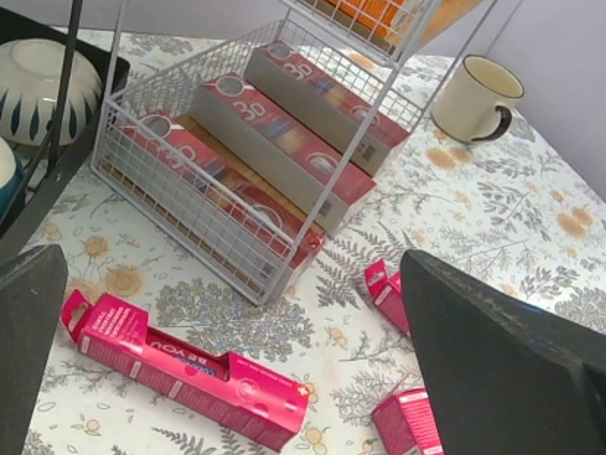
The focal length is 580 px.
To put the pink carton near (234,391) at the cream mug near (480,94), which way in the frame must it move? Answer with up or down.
up
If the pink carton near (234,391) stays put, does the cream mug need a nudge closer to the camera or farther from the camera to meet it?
closer
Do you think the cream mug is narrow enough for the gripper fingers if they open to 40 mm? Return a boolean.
false
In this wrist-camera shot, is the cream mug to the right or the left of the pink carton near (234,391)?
right
